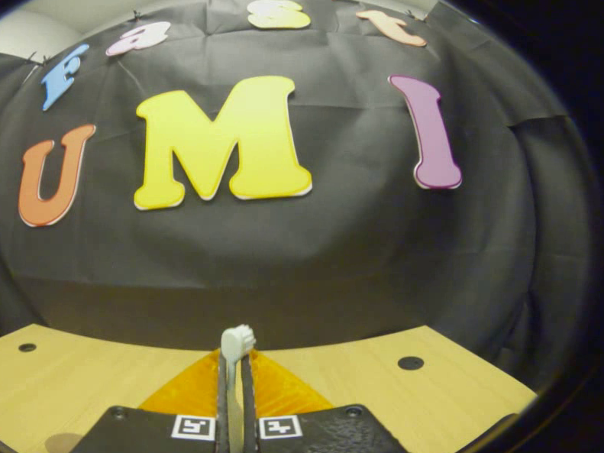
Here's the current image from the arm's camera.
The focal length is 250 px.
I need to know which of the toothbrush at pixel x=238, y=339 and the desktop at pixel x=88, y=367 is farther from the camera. The desktop.
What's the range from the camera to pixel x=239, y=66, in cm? About 45.4 centimetres.
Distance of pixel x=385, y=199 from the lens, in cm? About 46.3 centimetres.
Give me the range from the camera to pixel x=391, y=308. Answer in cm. About 48.2 centimetres.
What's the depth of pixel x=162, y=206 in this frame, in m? About 0.409 metres.
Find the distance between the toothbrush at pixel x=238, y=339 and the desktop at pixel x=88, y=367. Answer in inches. About 18.2 inches.
